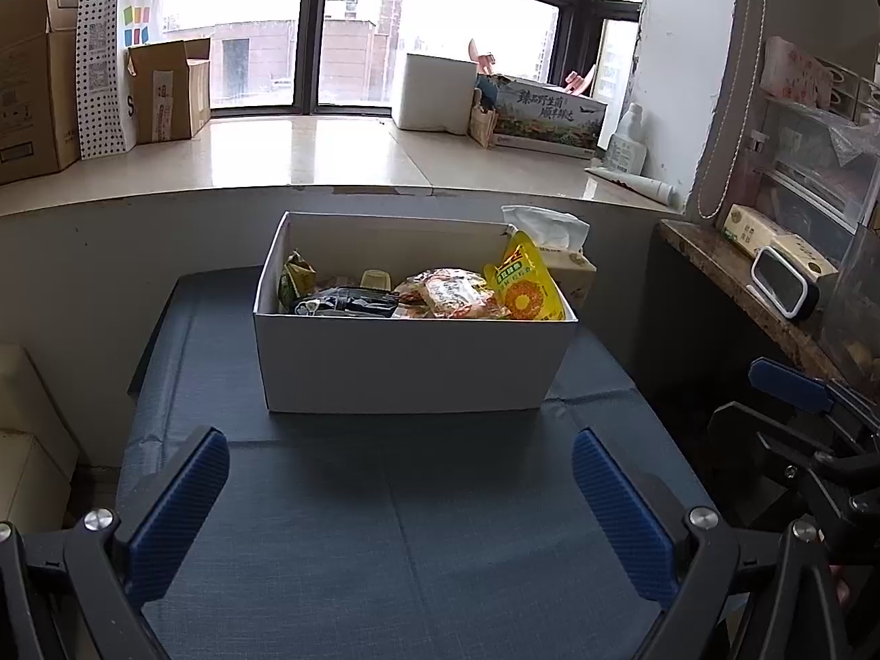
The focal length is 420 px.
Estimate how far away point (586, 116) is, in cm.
85.7
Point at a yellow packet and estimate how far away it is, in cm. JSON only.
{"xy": [521, 281], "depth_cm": 44.1}
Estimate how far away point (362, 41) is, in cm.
91.0
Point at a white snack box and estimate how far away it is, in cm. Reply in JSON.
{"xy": [317, 363], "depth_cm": 35.2}
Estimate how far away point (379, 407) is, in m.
0.395
